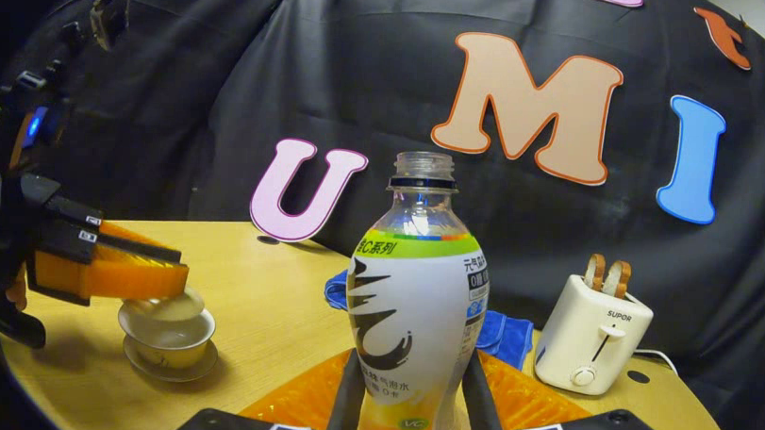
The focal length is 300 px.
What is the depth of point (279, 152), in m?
0.81
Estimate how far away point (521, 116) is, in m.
0.56
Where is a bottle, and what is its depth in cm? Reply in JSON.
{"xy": [417, 320], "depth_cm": 10.4}
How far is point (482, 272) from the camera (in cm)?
11.8
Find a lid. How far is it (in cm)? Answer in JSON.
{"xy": [164, 307], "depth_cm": 15.8}
